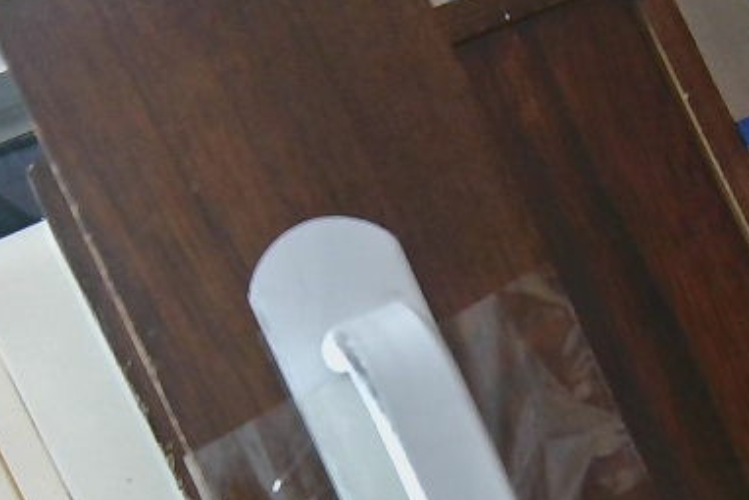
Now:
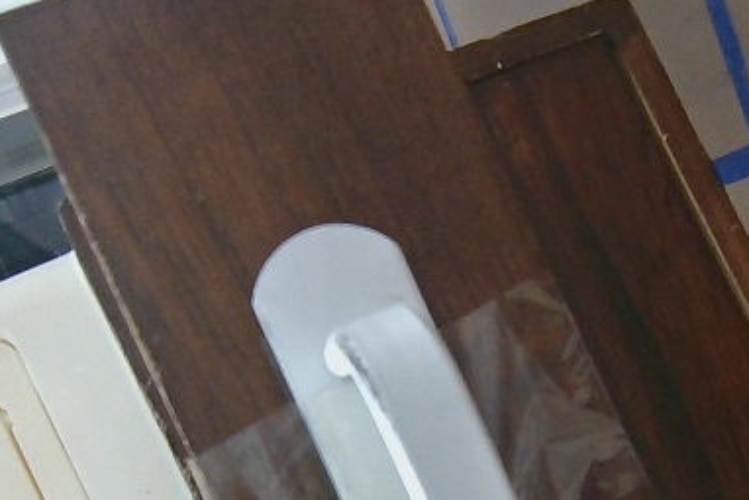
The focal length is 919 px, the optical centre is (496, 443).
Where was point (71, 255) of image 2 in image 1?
[44, 226]
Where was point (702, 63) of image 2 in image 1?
[729, 15]
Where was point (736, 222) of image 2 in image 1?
out of view
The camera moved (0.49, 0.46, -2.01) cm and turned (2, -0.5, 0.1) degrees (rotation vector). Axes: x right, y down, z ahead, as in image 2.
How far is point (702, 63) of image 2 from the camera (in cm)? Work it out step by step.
Same point in image 1: (729, 15)
Lens distortion: small
Corrected for the turn = (729, 15) rotated by (-2, 0.5, -0.1) degrees = (733, 52)
Disparity in x = 733 − 702 = 31 px
Pixels from centre = 733 − 496 = 237 px
Depth = (focal length × move right − pixels from centre × move ahead) / disparity = (919 × 0.49 − 237 × (-2.01)) / 31 = (450.31 − (-476.37)) / 31 = 926.68 / 31 = 29.9 cm
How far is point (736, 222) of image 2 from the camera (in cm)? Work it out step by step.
Same point in image 1: out of view, so can't triangulate
Depth ≈ 32.2 cm
